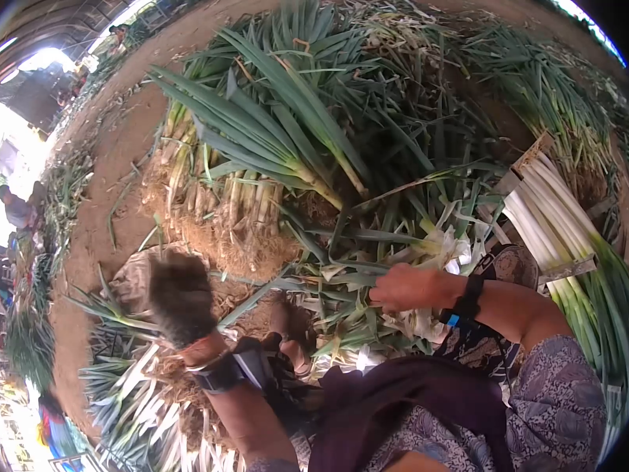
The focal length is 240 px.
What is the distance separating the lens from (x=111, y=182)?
1.198 metres

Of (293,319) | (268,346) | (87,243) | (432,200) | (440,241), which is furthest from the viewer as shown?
(87,243)

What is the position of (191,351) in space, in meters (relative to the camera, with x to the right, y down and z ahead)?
(-0.138, 0.130, 0.226)

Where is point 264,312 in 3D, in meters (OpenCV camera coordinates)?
(-0.162, 0.251, 0.752)

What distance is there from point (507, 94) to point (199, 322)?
1.377 m

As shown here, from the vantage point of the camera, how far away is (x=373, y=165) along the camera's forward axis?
70.5cm

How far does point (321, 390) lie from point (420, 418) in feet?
0.732

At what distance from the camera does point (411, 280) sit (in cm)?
33.9

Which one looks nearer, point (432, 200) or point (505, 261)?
point (505, 261)

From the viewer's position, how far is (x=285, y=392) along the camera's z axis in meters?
0.320

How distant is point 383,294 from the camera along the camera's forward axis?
373mm

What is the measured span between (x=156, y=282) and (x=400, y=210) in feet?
1.928

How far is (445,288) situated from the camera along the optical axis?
0.297 m

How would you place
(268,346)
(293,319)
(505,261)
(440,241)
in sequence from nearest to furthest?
(505,261), (268,346), (440,241), (293,319)

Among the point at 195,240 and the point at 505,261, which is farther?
the point at 195,240

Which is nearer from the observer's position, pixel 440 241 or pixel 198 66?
pixel 440 241

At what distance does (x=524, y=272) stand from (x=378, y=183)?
1.630 ft

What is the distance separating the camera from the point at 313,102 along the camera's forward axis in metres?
0.537

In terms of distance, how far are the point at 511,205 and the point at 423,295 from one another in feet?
1.293

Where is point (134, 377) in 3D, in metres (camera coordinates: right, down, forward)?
(-0.730, 0.571, 0.652)

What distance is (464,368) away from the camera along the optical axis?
0.300 meters

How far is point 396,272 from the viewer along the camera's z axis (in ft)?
1.245

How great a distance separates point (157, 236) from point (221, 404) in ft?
3.145
